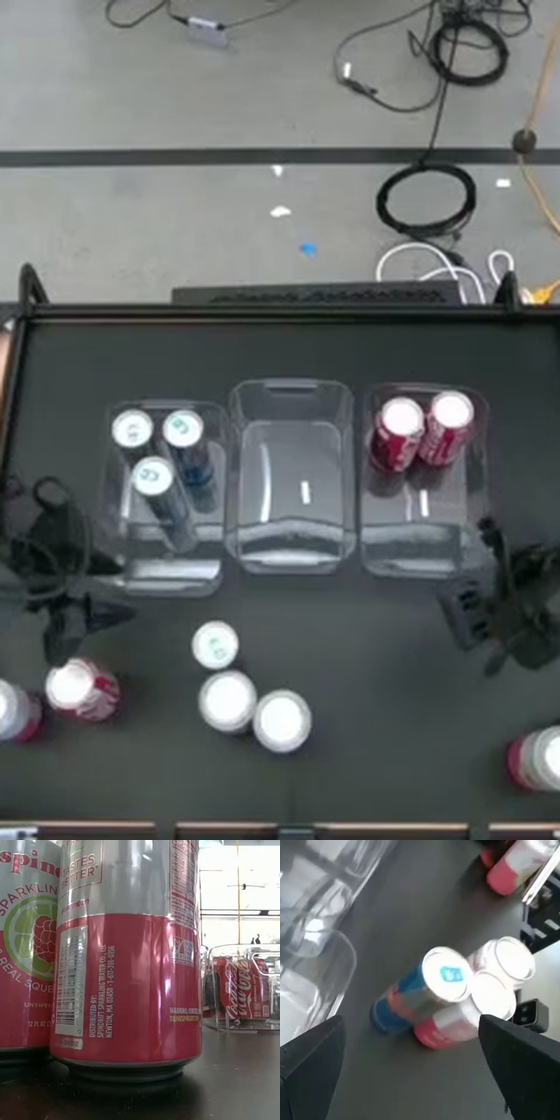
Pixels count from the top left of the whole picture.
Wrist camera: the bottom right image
<question>Could you work out how far sideways the hand needs to shift to line up with the teal can at (433, 984) in inches? A rough figure will do. Say it as you would aloud.</question>
<answer>right: one inch</answer>
<question>Is the teal can at (433, 984) beyond where the jaws end up after a 7.6 inches advance along their pointing direction?</question>
<answer>no</answer>
